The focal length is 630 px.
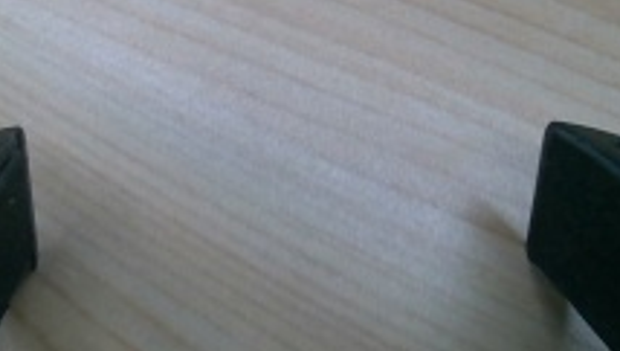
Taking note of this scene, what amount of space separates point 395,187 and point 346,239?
0.043 ft

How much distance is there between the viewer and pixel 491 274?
0.110 metres

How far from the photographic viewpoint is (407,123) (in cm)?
11.9

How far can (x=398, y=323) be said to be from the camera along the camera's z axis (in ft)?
0.344

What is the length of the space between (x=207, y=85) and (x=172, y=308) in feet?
0.135

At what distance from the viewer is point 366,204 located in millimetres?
112

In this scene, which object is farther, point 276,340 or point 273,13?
point 273,13

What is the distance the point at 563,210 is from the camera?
0.088 meters

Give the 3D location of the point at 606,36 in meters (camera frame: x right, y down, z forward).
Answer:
(0.059, -0.028, 0.131)

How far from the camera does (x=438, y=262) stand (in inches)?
4.31

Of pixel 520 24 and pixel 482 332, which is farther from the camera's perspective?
pixel 520 24

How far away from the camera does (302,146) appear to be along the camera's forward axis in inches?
4.49

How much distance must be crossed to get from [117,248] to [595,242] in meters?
0.070

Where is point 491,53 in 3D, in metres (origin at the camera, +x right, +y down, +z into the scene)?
(0.035, -0.024, 0.126)

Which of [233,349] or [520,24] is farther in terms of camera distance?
[520,24]

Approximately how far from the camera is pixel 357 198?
11.2 cm

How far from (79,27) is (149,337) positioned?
0.199 feet

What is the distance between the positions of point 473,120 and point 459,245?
0.96 inches

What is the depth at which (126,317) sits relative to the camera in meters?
0.099

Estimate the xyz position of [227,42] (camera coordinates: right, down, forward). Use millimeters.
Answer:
(-16, -26, 120)
